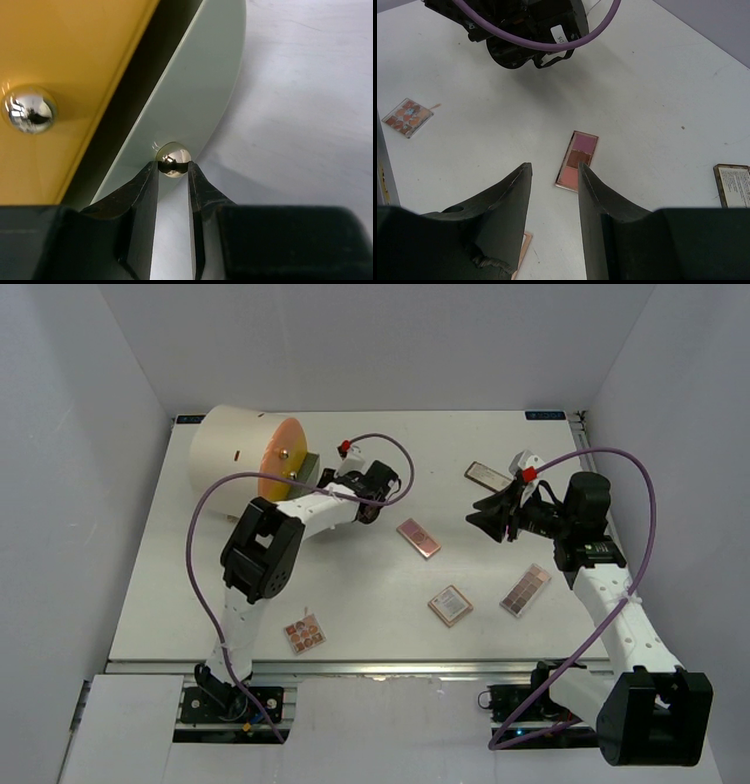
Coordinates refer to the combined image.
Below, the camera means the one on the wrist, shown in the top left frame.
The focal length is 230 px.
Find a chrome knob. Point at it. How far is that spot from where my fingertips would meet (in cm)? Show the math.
Where the fingertips would meet: pixel (173, 168), depth ≈ 14.9 cm
Chrome knob: pixel (29, 109), depth ≈ 9.2 cm
Forward = object depth - fingertip depth = 9.2 - 14.9 = -5.7 cm
Right of the fingertips ≈ -5.7 cm
Down from the fingertips ≈ -3.0 cm
Distance = sqrt(forward^2 + right^2 + down^2) = sqrt((-5.7)^2 + (-5.7)^2 + (-3.0)^2) = 8.6 cm
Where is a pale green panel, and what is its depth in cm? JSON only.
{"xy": [198, 87], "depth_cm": 13.7}
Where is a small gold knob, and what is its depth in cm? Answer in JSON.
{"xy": [173, 157], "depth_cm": 14.4}
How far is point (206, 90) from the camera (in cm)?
14.2
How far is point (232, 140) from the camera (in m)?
0.19
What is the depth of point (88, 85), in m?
0.10
